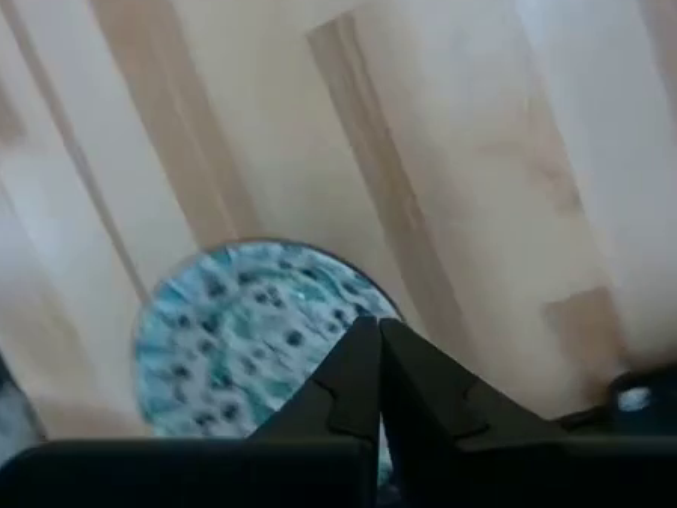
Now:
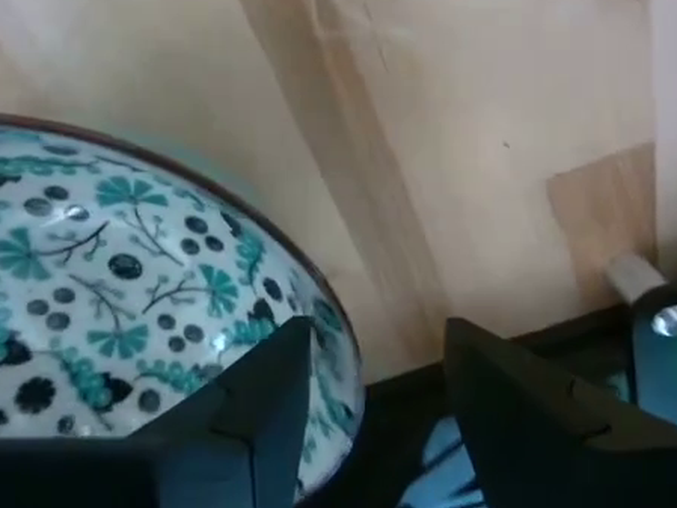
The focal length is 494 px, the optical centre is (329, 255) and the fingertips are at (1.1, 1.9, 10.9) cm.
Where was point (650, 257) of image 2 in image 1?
[627, 365]
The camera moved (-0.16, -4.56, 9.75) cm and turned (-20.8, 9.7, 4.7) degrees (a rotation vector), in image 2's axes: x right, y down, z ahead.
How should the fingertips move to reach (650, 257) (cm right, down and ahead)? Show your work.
In image 1: (627, 365)
Lens distortion: small
With the camera's turn undone = (627, 365) rotated by (20.8, -9.7, -4.7) degrees = (521, 162)
Disparity in x = 521 - 650 = -129 px
Pixels from centre = 521 - 329 = 192 px
Depth = (focal length * move right - pixels from centre * move ahead) / disparity = (494 * (-0.16) - 192 * 9.75) / (-129) = (-79.04 - 1872) / (-129) = -1951.04 / (-129) = 15.1 cm
Right of the camera = (x - centre x) * depth / focal length = (650 - 329) * 15.1 / 494 = 9.8 cm
Down from the camera = (y - centre y) * depth / focal length = (257 - 255) * 15.1 / 494 = 0.1 cm
From the fingertips = (right, down, depth) - fingertips = (9.8, 0.1, 15.1) - (1.1, 1.9, 10.9) = (8.7, -1.8, 4.2) cm
Between the fingers? no
